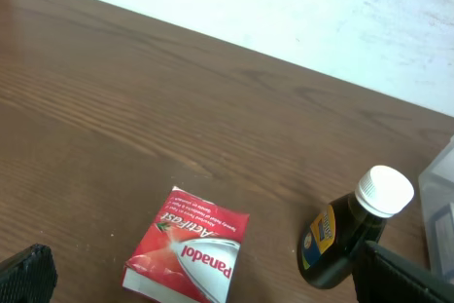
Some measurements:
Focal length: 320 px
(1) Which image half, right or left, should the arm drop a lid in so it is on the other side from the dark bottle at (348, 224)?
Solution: left
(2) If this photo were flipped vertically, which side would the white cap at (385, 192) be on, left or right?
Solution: right
